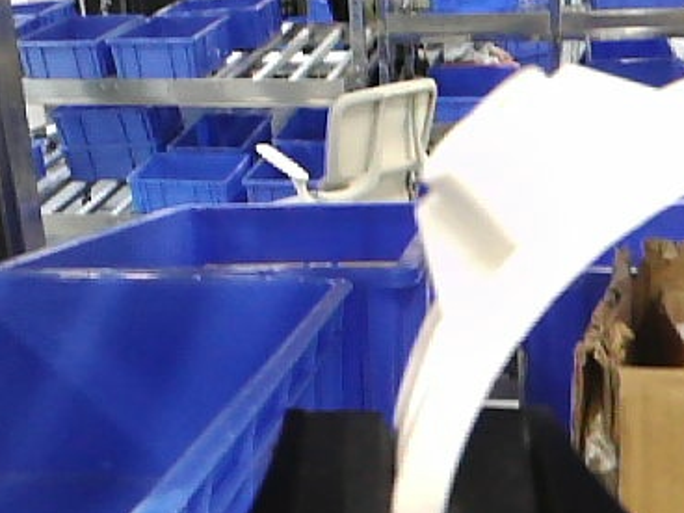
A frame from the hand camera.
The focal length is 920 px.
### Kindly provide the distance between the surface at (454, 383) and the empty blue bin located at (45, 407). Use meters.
They're about 0.671 meters apart.

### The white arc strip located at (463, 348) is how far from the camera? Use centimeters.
I'd say 10.1 centimeters.

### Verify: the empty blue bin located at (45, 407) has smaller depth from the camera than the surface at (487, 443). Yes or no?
no

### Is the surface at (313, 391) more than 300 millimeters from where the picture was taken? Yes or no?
yes

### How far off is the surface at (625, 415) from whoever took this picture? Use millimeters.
That's 352 millimeters.

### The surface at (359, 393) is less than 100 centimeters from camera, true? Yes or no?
yes

